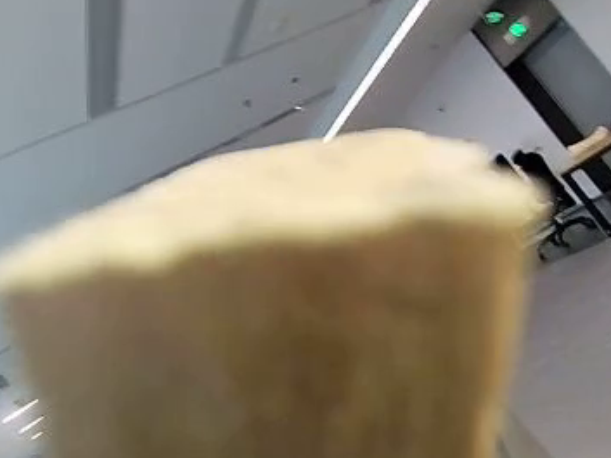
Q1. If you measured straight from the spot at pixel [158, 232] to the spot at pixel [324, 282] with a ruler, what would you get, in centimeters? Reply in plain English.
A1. The distance separating the spot at pixel [158, 232] and the spot at pixel [324, 282] is roughly 1.8 cm.

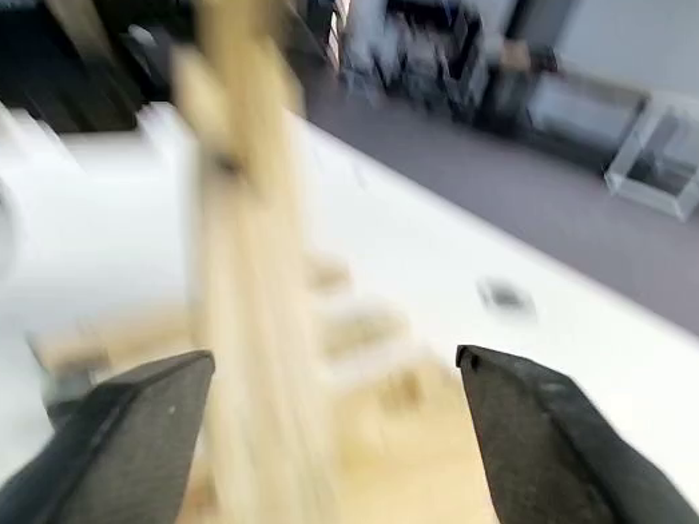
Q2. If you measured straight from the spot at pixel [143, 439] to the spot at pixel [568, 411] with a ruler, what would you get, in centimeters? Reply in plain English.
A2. The distance separating the spot at pixel [143, 439] and the spot at pixel [568, 411] is roughly 7.1 cm.

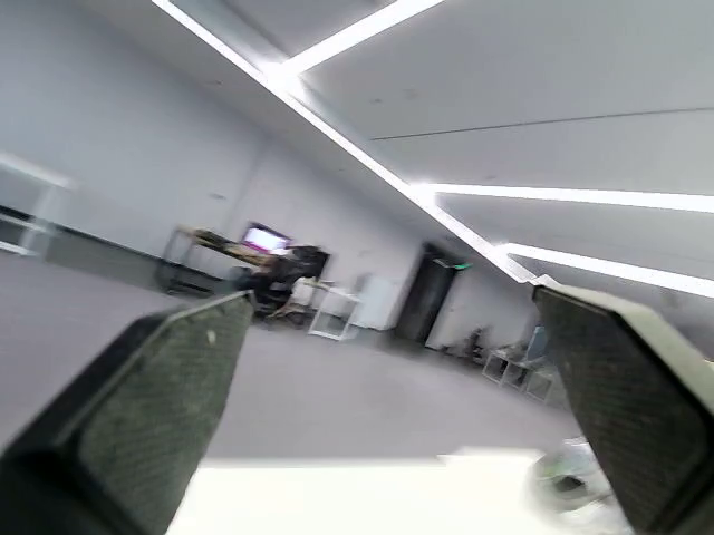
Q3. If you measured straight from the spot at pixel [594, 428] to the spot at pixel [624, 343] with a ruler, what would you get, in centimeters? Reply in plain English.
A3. The distance separating the spot at pixel [594, 428] and the spot at pixel [624, 343] is roughly 2.2 cm.

